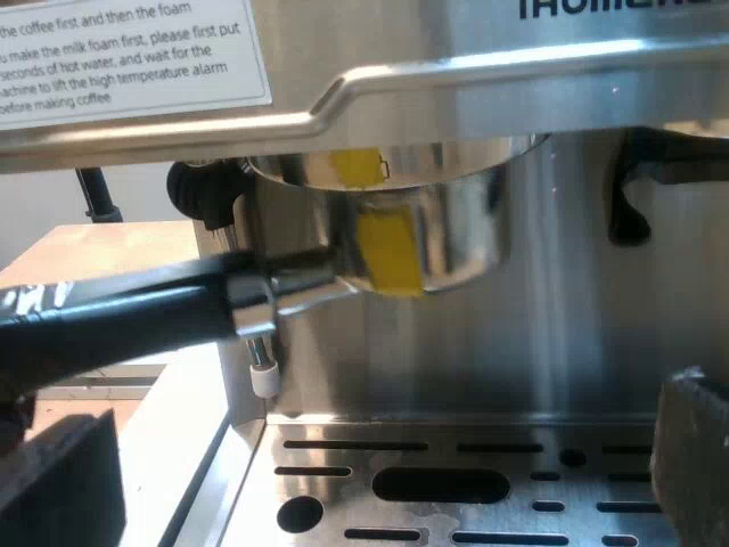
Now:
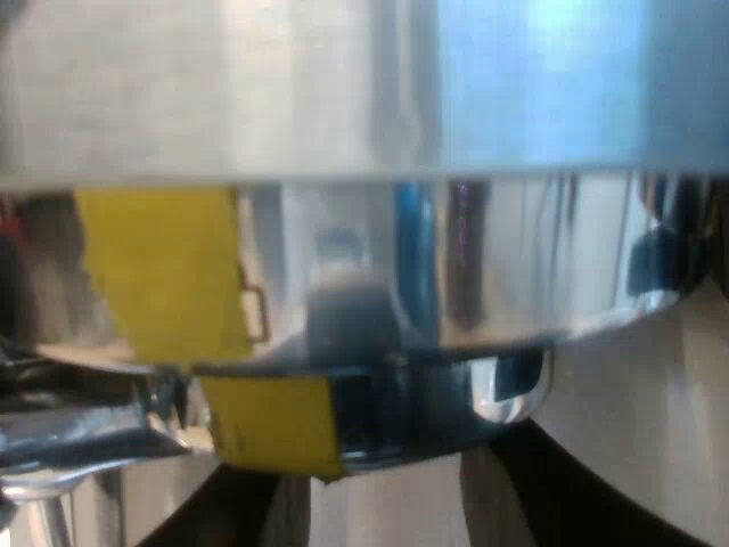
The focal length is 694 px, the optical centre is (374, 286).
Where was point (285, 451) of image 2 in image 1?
[389, 218]
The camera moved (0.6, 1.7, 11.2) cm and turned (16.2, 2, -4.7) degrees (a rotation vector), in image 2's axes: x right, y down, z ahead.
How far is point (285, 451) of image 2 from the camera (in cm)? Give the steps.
Match in image 1: (389, 218)
Lens distortion: small
With the camera's turn undone = (389, 218) rotated by (-16.2, -2, 4.7) degrees = (362, 416)
Disparity in x = 362 - 285 = 77 px
Pixels from centre = 362 - 374 = -12 px
Depth = (focal length * move right - pixels from centre * move ahead) / disparity = (694 * 0.6 - (-12) * 11.2) / 77 = (416.4 - (-134.4)) / 77 = 550.8 / 77 = 7.2 cm
